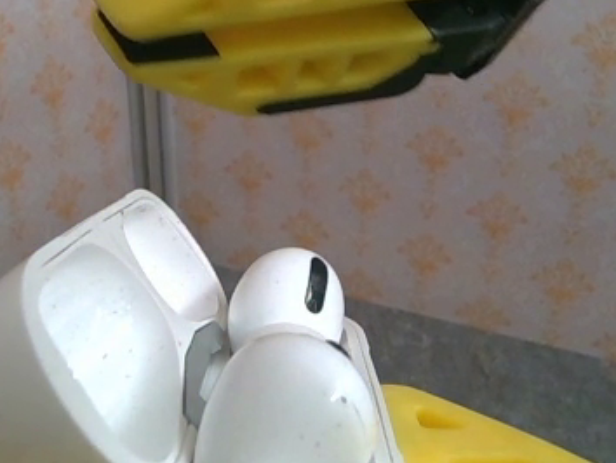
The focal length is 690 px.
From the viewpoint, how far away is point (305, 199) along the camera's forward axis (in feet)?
2.585

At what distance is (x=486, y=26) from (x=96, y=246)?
9.7 centimetres

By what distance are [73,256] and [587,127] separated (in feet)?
2.123

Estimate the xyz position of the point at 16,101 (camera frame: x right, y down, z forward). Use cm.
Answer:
(-27.4, -12.2, 62.3)

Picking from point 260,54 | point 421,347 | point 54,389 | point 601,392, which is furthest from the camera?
point 421,347

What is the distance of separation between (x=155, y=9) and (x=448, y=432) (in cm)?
7.0

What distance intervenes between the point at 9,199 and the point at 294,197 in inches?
12.19

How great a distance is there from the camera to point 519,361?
0.659 meters

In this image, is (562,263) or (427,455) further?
(562,263)

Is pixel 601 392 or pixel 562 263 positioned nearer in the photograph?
pixel 601 392

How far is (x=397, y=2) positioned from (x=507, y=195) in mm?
595

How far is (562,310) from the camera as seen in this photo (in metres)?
0.727

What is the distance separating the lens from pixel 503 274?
2.413 ft

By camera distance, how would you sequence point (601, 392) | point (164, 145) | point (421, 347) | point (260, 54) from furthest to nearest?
point (164, 145) → point (421, 347) → point (601, 392) → point (260, 54)

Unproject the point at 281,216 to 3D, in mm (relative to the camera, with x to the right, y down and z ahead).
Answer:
(-32, -19, 810)

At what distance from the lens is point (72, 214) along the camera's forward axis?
0.737 metres

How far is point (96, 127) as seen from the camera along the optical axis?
2.436 ft

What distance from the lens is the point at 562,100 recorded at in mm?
638

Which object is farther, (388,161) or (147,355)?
(388,161)

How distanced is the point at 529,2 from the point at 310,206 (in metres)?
0.653

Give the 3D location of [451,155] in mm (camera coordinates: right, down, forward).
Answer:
(146, -78, 701)

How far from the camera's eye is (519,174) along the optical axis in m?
0.684

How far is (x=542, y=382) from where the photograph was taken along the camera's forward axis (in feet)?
2.072
